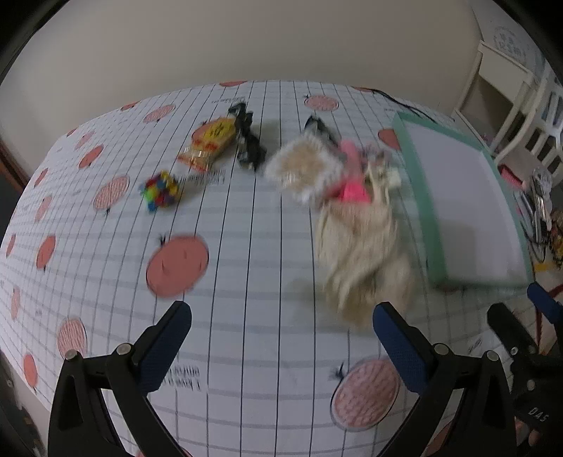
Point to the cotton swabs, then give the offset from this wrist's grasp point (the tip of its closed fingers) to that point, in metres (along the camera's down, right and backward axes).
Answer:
(303, 168), offset (-0.107, 0.023, -0.076)

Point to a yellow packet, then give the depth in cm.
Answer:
[211, 143], 24.2 cm

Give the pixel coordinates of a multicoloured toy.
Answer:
(160, 190)

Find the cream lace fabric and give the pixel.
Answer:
[362,253]

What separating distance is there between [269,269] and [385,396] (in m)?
0.162

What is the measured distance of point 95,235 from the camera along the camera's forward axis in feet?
0.700

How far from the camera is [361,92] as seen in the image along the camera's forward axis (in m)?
0.367

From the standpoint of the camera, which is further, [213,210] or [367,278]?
[213,210]

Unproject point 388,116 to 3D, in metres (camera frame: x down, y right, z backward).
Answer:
(-0.240, 0.208, -0.326)

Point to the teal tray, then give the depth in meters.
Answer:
[422, 197], 0.218 meters

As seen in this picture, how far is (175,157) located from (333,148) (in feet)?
0.713

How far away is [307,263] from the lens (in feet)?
0.656

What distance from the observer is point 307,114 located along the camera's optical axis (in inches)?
12.32

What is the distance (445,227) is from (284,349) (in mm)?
237

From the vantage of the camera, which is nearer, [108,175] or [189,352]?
[189,352]

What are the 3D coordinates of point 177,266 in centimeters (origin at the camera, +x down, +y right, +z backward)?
(2.5, -10.3, -19.7)

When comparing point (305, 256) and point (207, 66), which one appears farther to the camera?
point (207, 66)

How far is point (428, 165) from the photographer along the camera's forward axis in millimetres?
261

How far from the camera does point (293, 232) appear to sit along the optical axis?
21.4 cm

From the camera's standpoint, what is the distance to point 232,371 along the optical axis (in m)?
0.156

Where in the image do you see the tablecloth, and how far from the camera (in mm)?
(246, 281), 192 mm

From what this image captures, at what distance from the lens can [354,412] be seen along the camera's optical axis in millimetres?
134

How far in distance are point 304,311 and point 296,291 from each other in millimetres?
20
